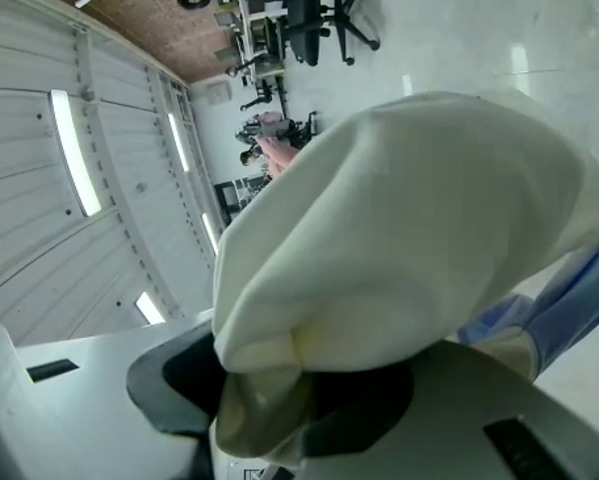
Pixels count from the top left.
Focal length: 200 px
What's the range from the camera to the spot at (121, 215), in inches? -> 77.1 inches.
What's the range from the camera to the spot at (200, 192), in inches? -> 181.9 inches.
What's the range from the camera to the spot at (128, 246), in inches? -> 81.6 inches.
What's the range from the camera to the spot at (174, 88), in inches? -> 131.9 inches.
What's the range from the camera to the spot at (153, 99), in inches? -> 110.0 inches.
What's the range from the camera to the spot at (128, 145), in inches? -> 84.4 inches.
